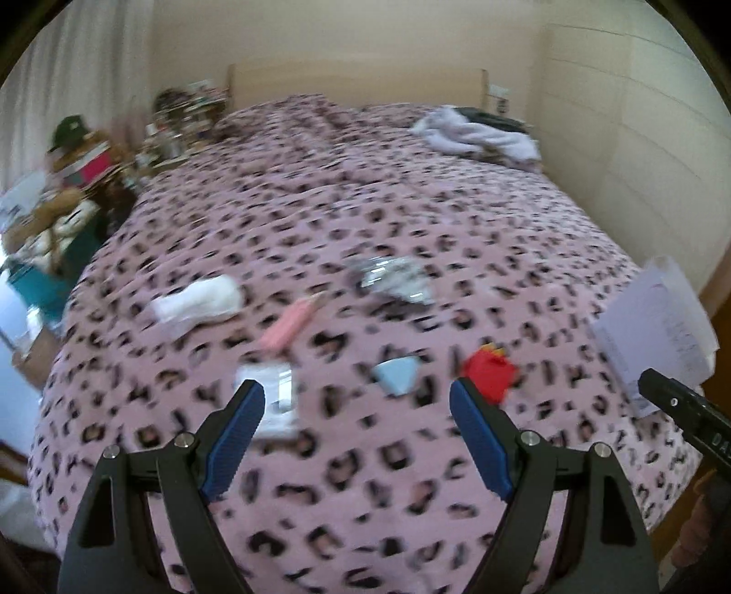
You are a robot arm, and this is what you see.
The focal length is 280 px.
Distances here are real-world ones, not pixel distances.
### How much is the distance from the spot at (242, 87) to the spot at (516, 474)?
193.4 cm.

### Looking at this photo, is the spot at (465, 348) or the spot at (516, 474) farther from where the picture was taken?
The spot at (465, 348).

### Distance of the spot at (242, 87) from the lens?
120.8 cm.

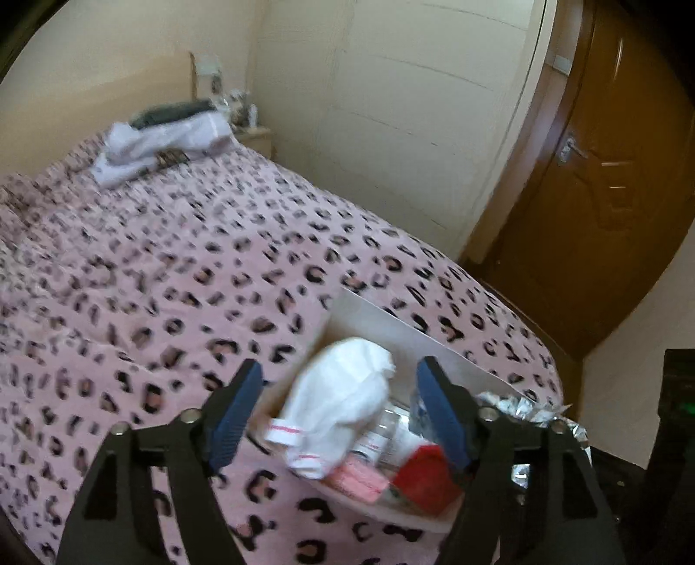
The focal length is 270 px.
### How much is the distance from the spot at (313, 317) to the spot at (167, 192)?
54.2 cm.

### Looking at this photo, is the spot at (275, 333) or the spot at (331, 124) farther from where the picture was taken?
The spot at (331, 124).

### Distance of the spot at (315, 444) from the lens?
12.0 cm.

